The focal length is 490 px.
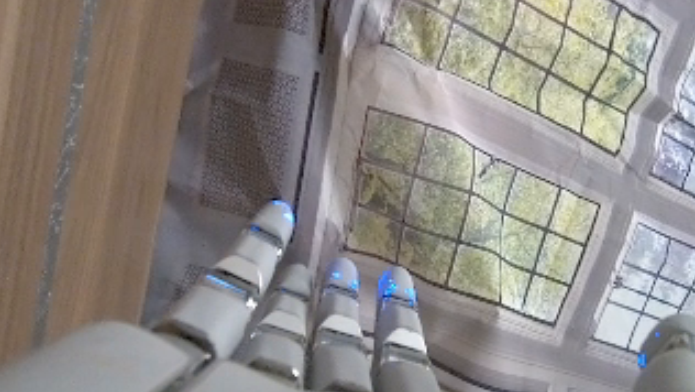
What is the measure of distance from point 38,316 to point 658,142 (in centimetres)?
72.2

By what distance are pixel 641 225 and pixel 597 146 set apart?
0.420ft

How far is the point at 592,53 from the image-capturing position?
0.615 meters

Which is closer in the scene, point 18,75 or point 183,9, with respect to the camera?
point 18,75

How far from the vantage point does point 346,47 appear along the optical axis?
57.6 centimetres

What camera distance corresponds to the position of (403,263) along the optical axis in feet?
1.942

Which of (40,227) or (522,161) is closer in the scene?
(40,227)

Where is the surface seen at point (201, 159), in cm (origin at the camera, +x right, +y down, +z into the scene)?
(-17.0, -3.5, 61.7)

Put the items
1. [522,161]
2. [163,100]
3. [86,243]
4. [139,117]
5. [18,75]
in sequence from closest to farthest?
[18,75], [86,243], [139,117], [163,100], [522,161]

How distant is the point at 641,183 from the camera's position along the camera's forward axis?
0.645 meters

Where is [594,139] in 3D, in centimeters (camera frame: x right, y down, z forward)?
(32.4, -6.6, 62.4)

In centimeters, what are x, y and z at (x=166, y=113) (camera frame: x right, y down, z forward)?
(-19.0, -7.6, 56.5)

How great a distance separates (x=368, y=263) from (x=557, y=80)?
12.33 inches

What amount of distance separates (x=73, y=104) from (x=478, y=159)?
0.403 meters

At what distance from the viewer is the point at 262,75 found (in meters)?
0.593

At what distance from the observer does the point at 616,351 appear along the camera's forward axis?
0.653 metres

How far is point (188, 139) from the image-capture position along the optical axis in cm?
62.0

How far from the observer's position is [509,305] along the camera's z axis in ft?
1.901

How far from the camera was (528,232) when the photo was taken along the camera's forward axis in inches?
24.00

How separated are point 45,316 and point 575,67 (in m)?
0.602

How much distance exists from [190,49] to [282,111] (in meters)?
0.124

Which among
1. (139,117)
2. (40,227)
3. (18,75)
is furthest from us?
(139,117)

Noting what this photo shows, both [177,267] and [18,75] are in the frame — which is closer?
[18,75]
